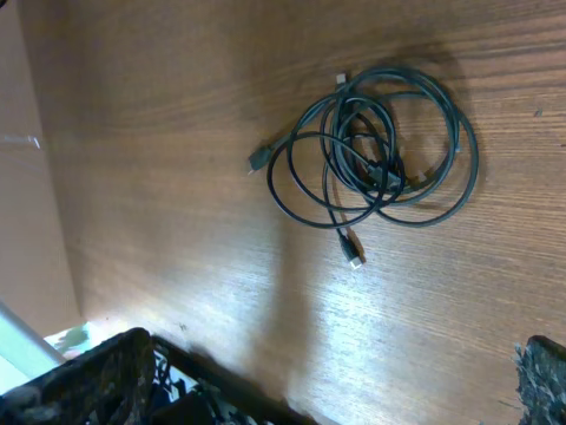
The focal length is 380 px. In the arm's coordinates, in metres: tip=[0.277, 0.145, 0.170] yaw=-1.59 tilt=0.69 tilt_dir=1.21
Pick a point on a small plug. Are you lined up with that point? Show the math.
Small plug: pixel (348, 246)
Going straight down, the gripper lands at: (521, 220)
Error right in the image: about -0.129 m
Error up in the image: about -0.039 m
Image right, in the arm's axes = (cos(yaw), sin(yaw)) = (cos(-1.59), sin(-1.59)) = (-0.019, -1.000)
Image up, in the arm's axes = (-sin(yaw), cos(yaw)) = (1.000, -0.019)
Move = error right * image right + error up * image up = -0.129 * (-0.019, -1.000) + (-0.039) * (1.000, -0.019) = (-0.037, 0.130) m
Goal = tip + move = (0.277, 0.145) + (-0.037, 0.130) = (0.240, 0.275) m
Length of the move = sqrt((-0.037)^2 + 0.130^2) = 0.135 m
Lined up (within 0.02 m)? 0.135 >= 0.02, so no
